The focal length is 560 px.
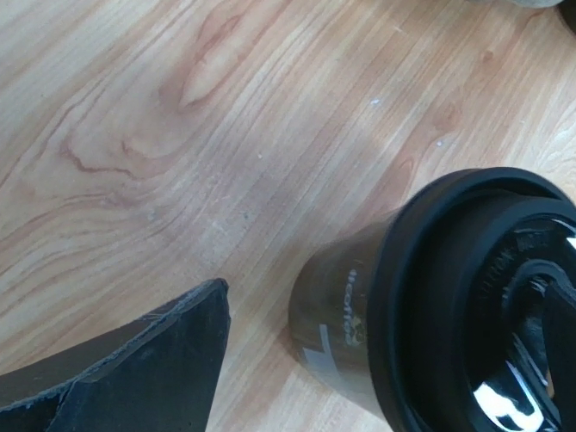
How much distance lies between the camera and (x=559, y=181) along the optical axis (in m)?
0.303

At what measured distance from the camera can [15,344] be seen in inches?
7.77

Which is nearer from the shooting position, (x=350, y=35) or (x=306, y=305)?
(x=306, y=305)

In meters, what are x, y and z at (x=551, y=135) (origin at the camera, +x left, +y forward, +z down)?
(-0.153, 0.306, -0.047)

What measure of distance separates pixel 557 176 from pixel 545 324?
197 mm

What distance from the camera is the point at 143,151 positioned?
0.724 feet

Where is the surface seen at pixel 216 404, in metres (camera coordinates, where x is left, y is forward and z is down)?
(0.026, 0.217, 0.071)

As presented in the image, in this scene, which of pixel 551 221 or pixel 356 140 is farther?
pixel 356 140

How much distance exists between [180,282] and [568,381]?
145 mm

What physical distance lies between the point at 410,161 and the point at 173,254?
0.118 meters

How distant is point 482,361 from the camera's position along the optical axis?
13.5 centimetres

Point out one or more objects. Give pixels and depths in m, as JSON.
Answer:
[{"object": "takeout coffee", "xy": [449, 327], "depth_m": 0.133}]

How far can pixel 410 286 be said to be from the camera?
0.145 metres

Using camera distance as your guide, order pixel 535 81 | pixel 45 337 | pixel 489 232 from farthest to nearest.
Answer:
1. pixel 535 81
2. pixel 45 337
3. pixel 489 232

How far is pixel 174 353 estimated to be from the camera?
11.6 cm

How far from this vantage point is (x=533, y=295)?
14.1 centimetres

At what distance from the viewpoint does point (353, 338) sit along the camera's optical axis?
0.163 metres

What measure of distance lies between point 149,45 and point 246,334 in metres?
0.118
